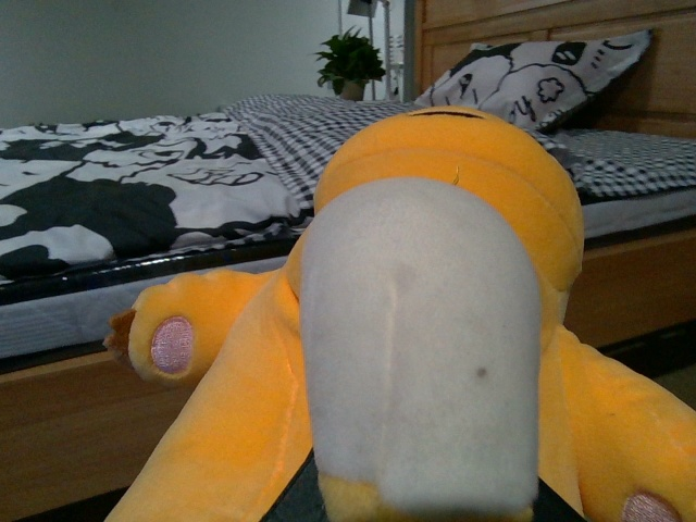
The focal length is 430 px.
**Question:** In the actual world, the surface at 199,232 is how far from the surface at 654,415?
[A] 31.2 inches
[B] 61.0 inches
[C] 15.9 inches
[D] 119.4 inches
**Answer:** [C]

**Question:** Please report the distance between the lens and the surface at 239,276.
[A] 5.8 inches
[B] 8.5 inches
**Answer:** [A]

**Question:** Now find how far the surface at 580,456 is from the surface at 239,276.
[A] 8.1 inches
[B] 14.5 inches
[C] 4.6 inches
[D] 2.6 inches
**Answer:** [C]

